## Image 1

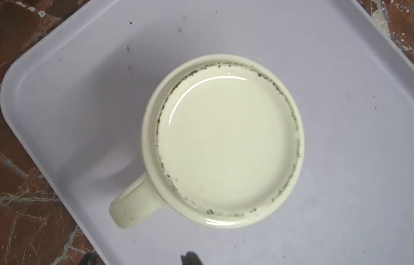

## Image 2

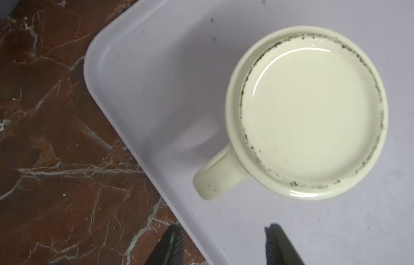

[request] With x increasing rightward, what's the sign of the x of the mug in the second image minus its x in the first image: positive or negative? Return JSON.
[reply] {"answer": "positive"}
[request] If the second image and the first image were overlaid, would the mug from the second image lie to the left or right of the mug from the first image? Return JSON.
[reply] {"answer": "right"}
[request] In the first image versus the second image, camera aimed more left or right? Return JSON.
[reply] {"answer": "right"}
